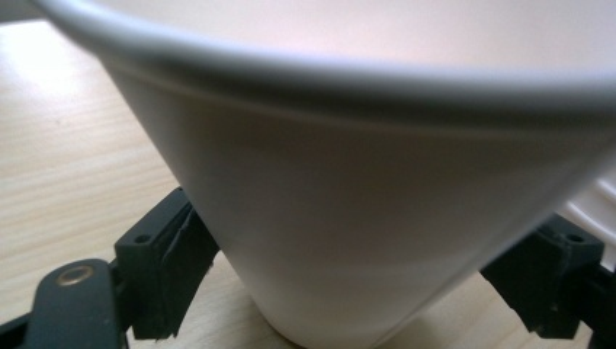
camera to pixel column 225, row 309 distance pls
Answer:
116 millimeters
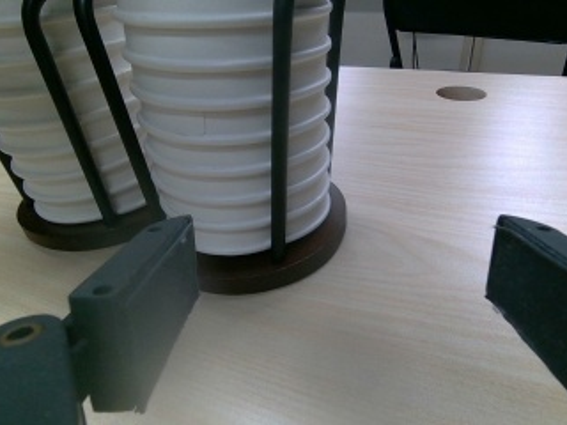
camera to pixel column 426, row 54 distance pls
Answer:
1419 millimeters
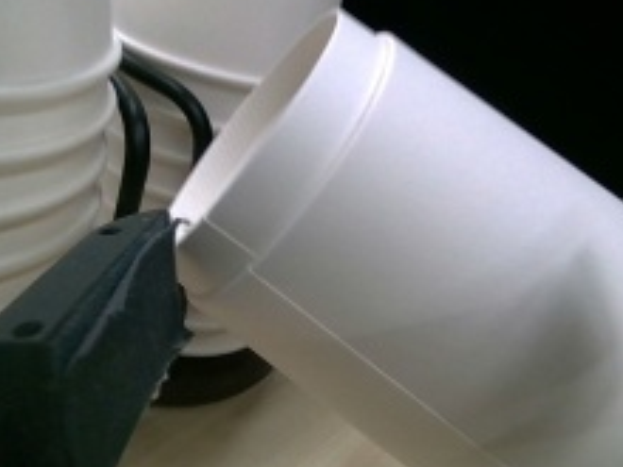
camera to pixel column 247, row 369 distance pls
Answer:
266 millimeters
